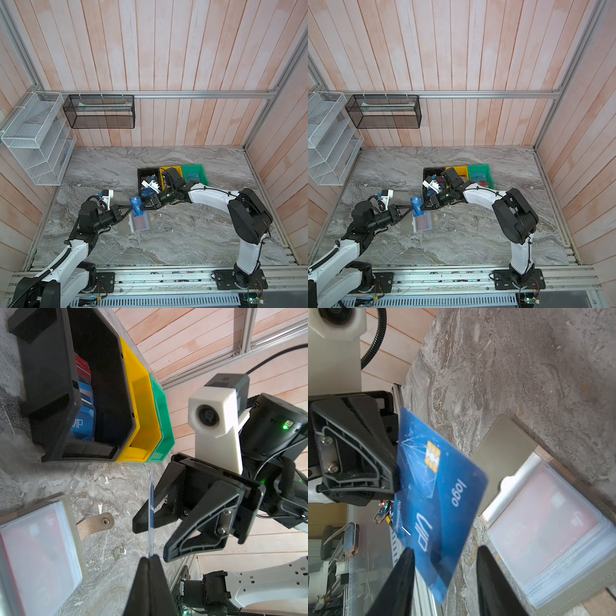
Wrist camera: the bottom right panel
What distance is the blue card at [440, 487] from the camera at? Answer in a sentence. It's 8.0 cm away.
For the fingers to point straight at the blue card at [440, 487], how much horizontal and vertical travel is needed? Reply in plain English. Needs 0.0 cm left and 3.8 cm up to point at the blue card at [440, 487].
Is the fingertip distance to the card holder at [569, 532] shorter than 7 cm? nope
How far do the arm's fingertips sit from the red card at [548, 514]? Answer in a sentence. Distance is 11.0 cm.
